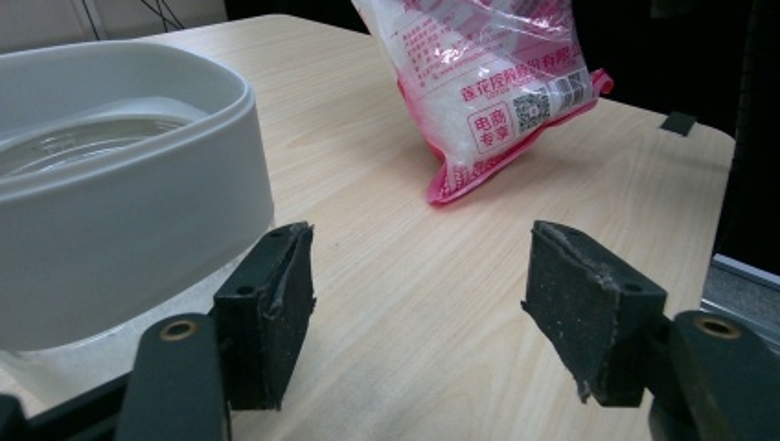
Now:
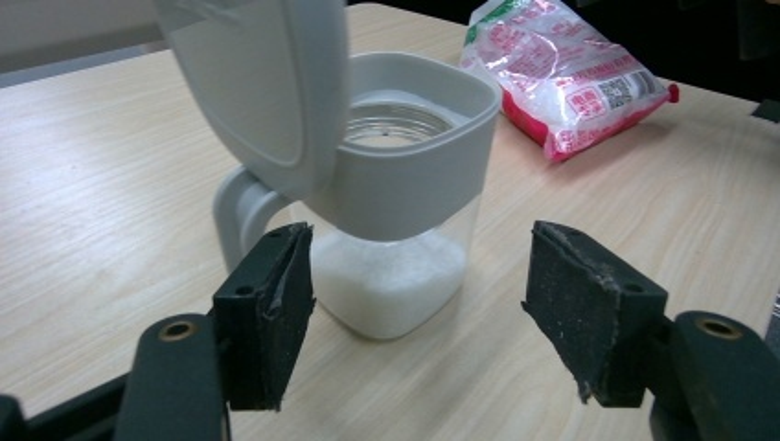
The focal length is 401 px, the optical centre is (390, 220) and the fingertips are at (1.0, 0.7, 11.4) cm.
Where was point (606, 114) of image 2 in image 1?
[511, 141]
